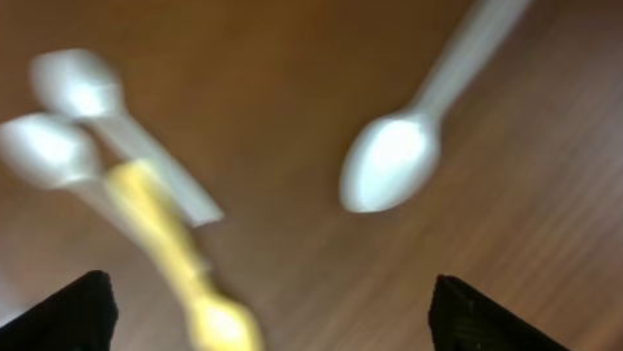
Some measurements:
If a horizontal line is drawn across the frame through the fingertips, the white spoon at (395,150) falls above it.
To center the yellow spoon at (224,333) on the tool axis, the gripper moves 3.1 cm left and 15.6 cm down.
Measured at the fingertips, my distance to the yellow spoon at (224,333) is 20.1 cm.
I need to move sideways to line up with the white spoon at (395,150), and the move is 7.4 cm right.
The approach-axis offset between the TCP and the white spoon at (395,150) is 15.7 cm.
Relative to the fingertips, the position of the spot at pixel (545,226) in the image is higher.
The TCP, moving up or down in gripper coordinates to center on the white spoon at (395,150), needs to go 4.1 cm down.
